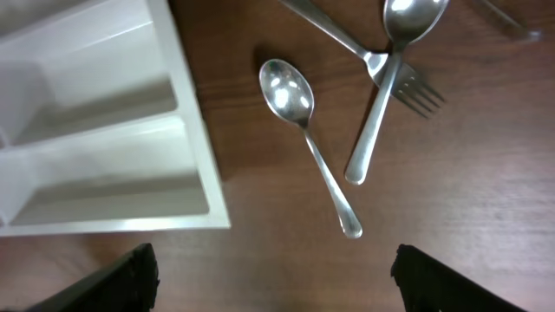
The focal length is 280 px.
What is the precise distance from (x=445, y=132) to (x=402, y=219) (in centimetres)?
9.3

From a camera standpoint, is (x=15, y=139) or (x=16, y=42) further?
(x=15, y=139)

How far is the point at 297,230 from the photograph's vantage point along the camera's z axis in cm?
31.4

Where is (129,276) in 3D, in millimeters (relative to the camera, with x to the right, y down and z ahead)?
(-40, 33, 77)

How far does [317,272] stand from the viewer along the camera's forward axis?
326 mm

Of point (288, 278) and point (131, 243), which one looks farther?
point (131, 243)

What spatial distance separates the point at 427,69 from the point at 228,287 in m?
0.34

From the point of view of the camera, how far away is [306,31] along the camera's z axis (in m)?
0.25

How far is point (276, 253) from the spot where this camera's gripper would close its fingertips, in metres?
0.25

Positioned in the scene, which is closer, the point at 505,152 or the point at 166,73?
the point at 505,152

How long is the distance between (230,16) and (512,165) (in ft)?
0.91

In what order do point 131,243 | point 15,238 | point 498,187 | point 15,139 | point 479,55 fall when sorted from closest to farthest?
point 479,55 → point 498,187 → point 15,139 → point 131,243 → point 15,238

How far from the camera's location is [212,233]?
351 mm

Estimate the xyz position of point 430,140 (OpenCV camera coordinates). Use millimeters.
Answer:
(137, -12, 246)

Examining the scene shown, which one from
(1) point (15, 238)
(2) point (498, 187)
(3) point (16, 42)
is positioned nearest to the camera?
(2) point (498, 187)

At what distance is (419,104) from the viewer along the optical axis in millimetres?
240

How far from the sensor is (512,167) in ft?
0.77

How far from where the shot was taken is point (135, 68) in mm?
304

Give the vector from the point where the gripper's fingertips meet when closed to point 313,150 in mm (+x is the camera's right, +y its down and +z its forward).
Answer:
(38, -39, 183)

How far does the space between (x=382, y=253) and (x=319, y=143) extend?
136 millimetres

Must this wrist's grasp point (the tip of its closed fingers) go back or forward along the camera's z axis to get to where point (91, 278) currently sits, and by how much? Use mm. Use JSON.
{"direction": "back", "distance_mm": 28}

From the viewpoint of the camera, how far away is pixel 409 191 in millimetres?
266

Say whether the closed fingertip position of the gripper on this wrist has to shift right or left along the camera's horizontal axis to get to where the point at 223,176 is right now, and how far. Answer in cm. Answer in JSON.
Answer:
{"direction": "left", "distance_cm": 5.8}

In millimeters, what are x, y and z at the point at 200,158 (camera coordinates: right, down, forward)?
(-67, 3, 254)

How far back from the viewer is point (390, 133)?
254 mm

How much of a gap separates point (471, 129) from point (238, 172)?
0.22m

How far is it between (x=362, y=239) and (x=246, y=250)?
139mm
